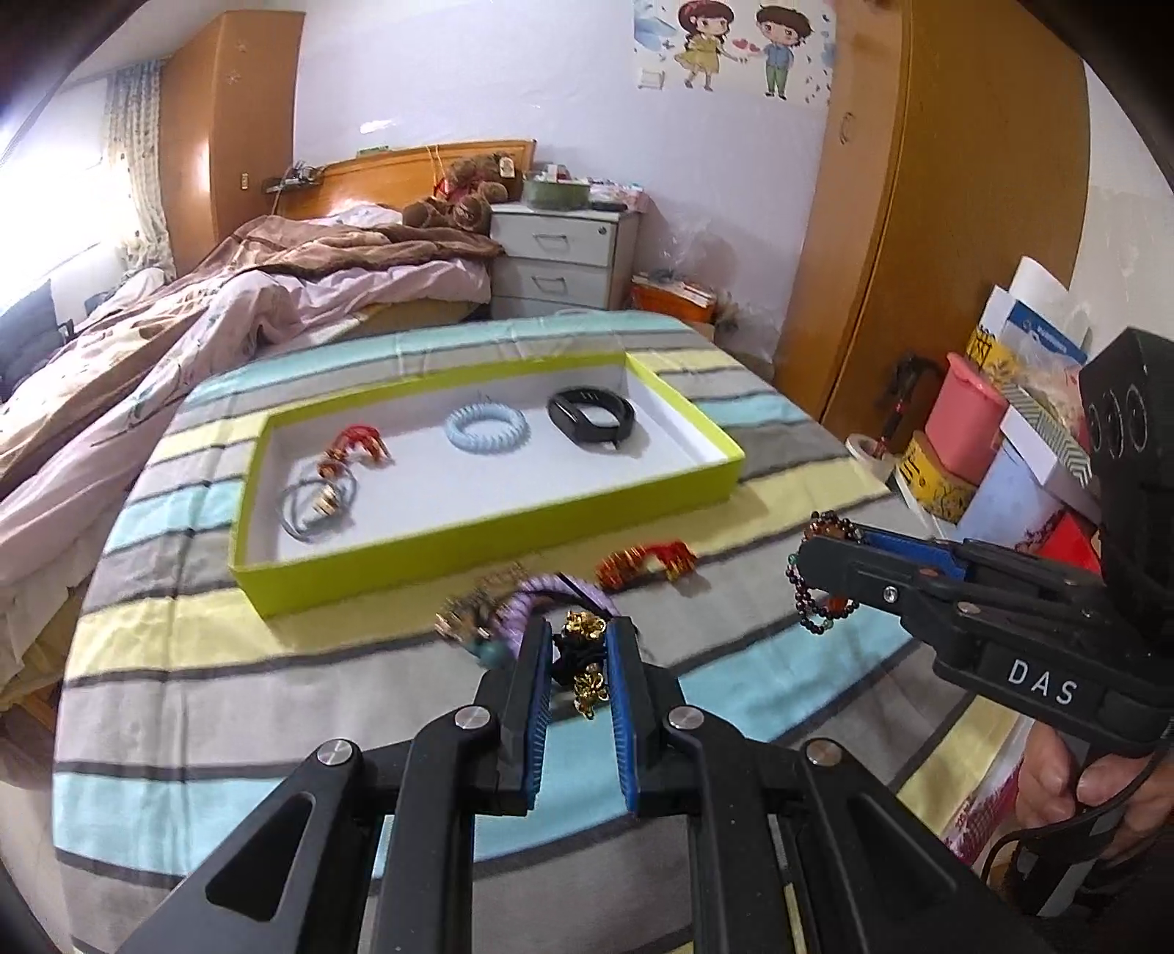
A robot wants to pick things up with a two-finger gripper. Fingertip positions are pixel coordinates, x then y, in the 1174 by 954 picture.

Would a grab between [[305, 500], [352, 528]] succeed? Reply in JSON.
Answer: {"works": true}

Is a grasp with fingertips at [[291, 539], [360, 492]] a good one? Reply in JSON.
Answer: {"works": true}

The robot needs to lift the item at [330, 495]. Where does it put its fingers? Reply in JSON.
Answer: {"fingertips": [[312, 503], [339, 528]]}

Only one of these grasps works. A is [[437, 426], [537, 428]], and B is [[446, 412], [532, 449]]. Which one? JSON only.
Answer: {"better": "A", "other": "blocked"}

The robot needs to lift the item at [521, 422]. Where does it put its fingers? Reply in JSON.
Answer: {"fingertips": [[430, 434], [542, 427]]}

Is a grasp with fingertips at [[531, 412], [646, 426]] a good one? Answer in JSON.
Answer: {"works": true}

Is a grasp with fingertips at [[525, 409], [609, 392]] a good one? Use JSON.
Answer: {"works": false, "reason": "slips"}

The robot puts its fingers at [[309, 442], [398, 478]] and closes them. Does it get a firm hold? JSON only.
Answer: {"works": false, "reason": "slips"}

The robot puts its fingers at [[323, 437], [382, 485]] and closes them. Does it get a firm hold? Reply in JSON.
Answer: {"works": false, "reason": "slips"}

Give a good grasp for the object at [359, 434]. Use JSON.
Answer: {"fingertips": [[293, 483], [404, 437]]}

